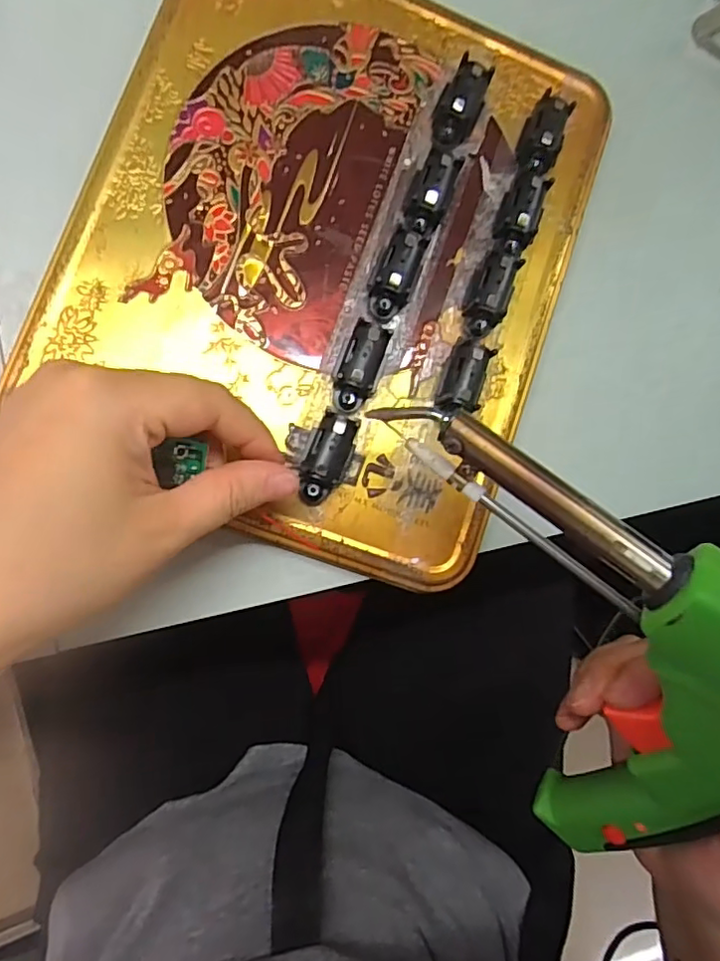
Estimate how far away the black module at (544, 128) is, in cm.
24.7
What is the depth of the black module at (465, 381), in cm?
23.6
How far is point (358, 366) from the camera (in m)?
0.22
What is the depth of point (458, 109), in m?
0.23
